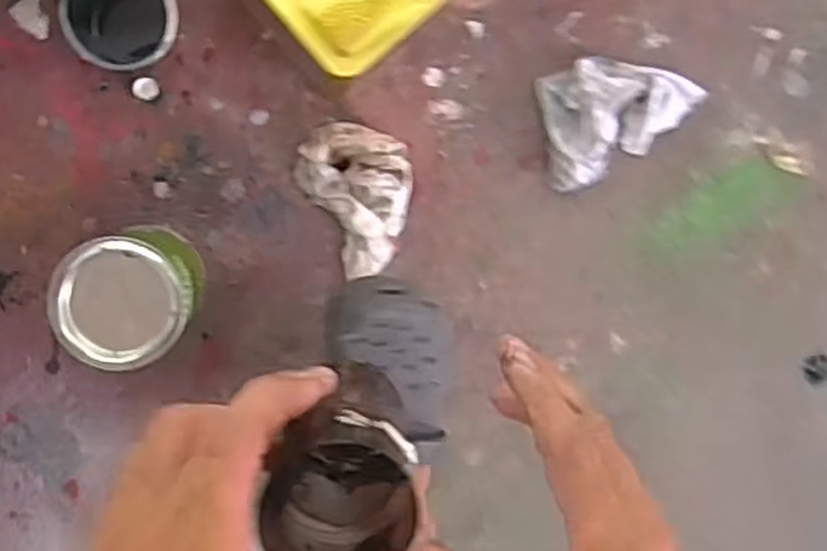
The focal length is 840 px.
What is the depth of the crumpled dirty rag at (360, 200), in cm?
80.3
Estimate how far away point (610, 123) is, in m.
0.80
